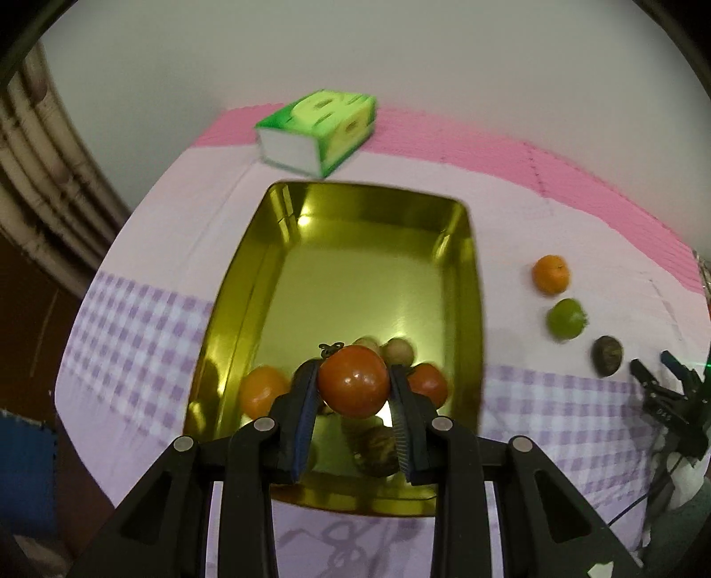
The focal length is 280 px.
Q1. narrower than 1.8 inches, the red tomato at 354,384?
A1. Yes.

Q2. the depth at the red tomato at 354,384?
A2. Around 4.0 inches.

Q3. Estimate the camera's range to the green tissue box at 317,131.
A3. Around 9.6 inches.

